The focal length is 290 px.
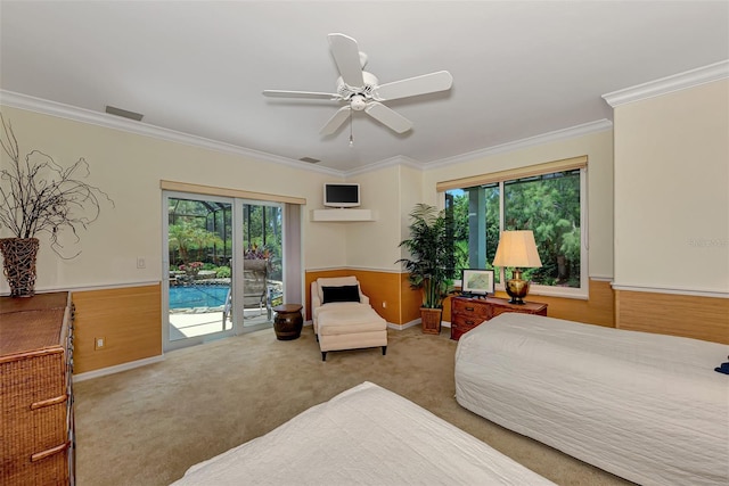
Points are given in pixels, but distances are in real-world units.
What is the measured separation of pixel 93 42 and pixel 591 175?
4.49 metres

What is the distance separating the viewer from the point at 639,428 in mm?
1475

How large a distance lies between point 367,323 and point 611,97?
3.16m

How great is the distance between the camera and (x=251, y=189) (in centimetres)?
406

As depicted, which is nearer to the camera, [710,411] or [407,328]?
[710,411]

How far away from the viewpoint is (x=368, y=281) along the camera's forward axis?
15.7ft

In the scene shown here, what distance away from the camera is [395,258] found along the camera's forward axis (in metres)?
4.36

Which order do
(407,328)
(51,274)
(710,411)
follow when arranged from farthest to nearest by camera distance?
(407,328) → (51,274) → (710,411)

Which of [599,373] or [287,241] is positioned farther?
[287,241]

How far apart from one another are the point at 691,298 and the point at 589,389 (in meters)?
1.44

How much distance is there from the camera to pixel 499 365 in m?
2.01

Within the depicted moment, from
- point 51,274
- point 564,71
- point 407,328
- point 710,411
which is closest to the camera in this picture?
point 710,411

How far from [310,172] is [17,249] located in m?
3.31

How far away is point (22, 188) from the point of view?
253 centimetres

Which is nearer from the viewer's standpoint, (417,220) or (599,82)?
(599,82)

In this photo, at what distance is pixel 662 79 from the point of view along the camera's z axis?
2.25 m

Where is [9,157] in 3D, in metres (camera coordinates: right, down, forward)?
(-3.10, -0.75, 2.50)

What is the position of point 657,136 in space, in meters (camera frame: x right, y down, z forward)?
(2.40, -0.88, 2.34)

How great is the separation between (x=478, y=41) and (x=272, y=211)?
3.58 m

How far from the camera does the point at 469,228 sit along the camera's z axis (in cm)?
430

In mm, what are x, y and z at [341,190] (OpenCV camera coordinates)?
(-387, -868, 4738)

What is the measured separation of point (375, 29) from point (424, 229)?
2.90m

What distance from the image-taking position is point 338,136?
3.41 m
